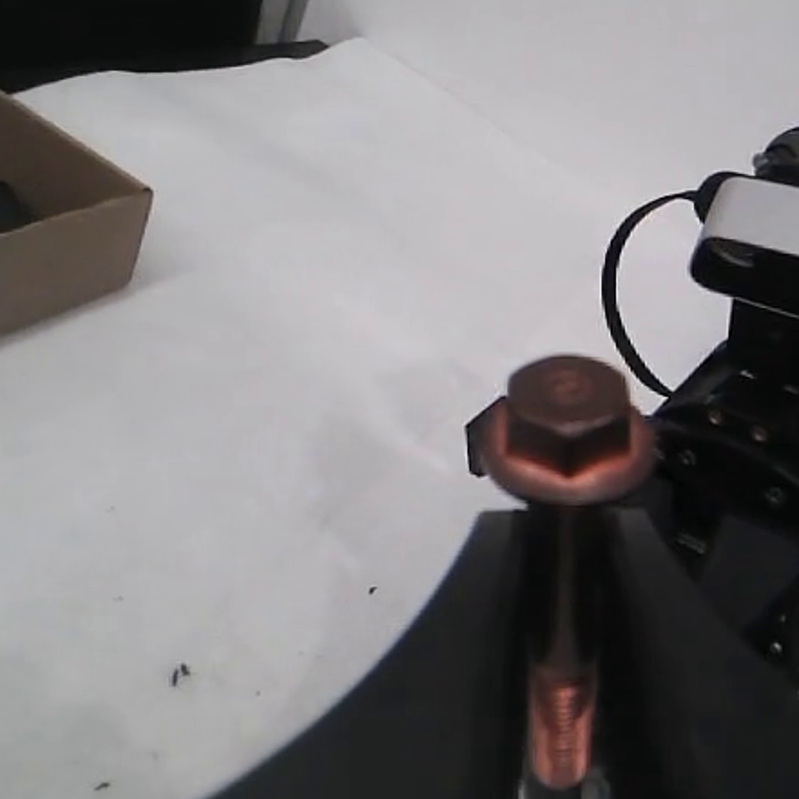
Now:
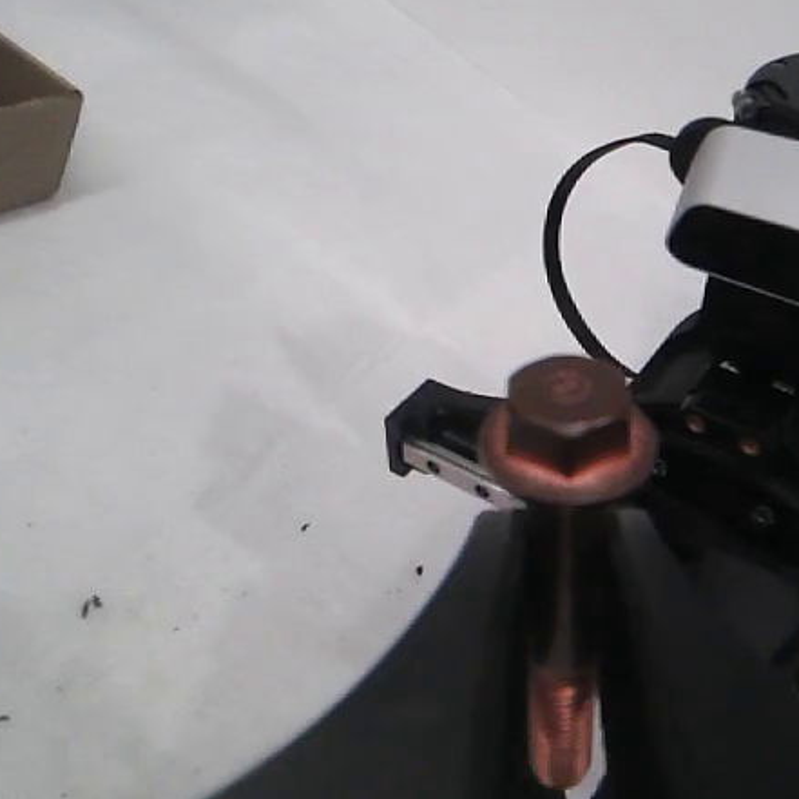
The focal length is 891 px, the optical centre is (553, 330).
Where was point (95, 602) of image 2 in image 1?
[183, 671]
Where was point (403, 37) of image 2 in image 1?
[440, 109]
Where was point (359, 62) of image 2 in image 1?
[401, 137]
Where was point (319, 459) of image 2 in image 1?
[383, 523]
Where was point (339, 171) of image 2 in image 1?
[387, 243]
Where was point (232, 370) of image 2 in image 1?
[298, 441]
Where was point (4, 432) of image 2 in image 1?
[93, 511]
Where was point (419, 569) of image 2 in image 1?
hidden
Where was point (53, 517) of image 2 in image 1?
[141, 590]
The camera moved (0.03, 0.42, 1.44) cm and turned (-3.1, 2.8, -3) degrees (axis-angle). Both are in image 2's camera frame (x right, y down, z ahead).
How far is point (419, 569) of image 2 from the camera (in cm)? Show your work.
In image 1: hidden, so can't triangulate
Depth: about 32.4 cm
